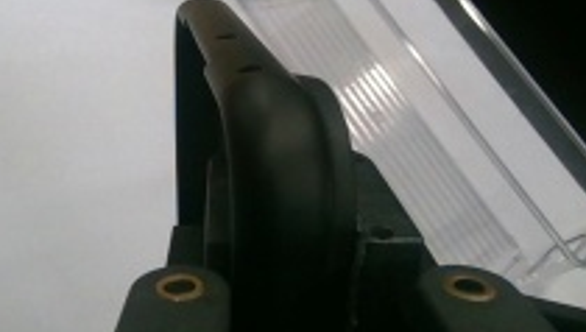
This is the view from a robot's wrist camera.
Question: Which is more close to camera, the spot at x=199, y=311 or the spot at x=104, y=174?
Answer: spot at x=199, y=311

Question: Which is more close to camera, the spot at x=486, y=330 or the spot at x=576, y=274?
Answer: spot at x=486, y=330

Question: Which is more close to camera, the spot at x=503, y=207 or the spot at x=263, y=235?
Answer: spot at x=263, y=235

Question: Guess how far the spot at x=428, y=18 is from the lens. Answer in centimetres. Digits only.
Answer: 51.8

